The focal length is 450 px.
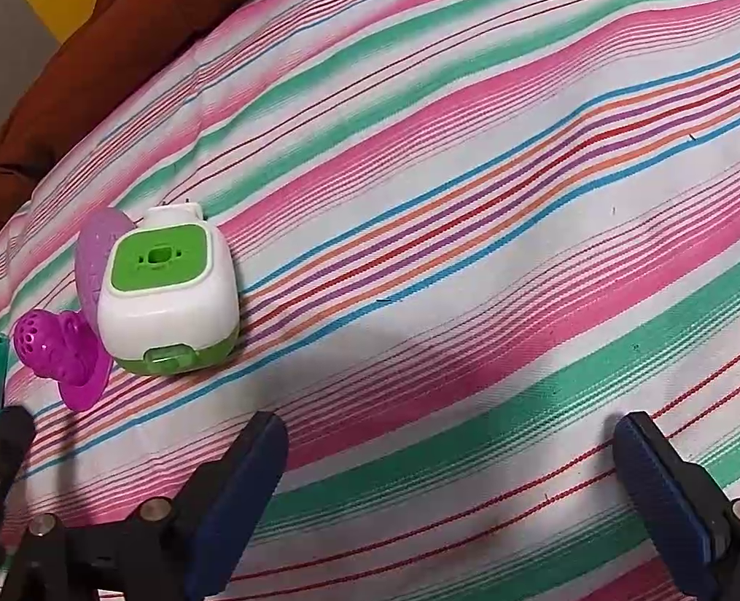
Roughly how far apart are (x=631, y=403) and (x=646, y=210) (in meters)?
0.06

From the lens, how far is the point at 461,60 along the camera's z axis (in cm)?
17.1

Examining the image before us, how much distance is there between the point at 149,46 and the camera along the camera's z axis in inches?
9.83

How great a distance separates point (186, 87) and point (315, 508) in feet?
0.82

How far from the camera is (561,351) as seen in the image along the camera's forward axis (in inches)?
4.61

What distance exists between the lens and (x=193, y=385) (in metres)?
0.17

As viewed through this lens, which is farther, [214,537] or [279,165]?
[279,165]

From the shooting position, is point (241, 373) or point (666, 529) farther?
point (241, 373)

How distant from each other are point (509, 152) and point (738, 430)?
119mm

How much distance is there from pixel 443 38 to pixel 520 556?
0.21 meters

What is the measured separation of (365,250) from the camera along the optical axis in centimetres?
15.6

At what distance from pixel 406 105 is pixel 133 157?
0.18m

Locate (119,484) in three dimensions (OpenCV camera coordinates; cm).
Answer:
(-11.4, 8.0, 16.5)

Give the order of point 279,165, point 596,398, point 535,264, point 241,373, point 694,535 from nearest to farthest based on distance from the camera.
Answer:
point 694,535 → point 596,398 → point 535,264 → point 241,373 → point 279,165

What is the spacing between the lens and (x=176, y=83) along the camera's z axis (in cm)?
25.4

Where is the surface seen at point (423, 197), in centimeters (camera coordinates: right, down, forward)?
(1.9, -3.6, 15.5)

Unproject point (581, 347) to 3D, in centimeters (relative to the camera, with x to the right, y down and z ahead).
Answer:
(5.9, 1.3, 11.5)

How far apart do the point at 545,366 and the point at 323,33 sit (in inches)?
8.07

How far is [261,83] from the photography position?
0.22m

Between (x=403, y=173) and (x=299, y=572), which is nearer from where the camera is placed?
(x=299, y=572)

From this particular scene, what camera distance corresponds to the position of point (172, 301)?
12.9 centimetres

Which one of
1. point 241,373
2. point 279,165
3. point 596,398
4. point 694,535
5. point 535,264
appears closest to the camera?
point 694,535

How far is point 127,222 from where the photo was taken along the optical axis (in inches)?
7.78
